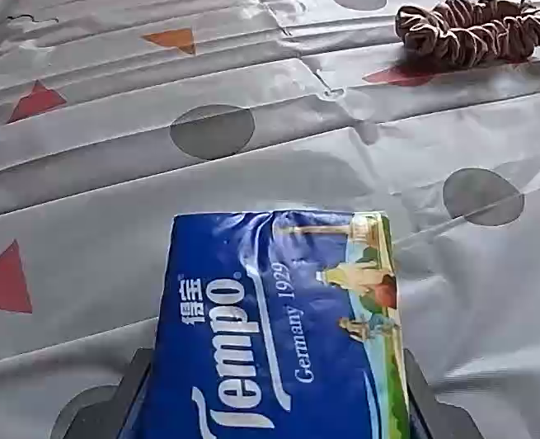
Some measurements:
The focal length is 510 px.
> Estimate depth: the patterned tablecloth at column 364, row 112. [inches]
7.5
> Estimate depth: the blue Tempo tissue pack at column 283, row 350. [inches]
3.8
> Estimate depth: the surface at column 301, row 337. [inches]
3.9
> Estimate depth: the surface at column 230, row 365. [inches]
3.7
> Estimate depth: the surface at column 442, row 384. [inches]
4.7
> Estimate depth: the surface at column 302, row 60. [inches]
8.5
